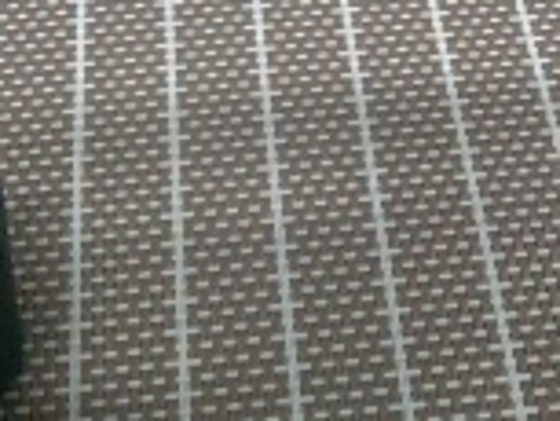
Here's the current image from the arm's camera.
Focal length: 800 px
Operator: Where along the depth axis is the woven mat at (360, 16), counting from the camera?
Robot: 11 cm
Operator: Where along the depth axis is point (459, 309), counting from the camera?
Robot: 10 cm
Operator: Where along the depth axis is point (104, 60), counting from the camera?
Robot: 11 cm
Operator: Where along the depth axis is point (356, 349), counting from the camera?
Robot: 10 cm
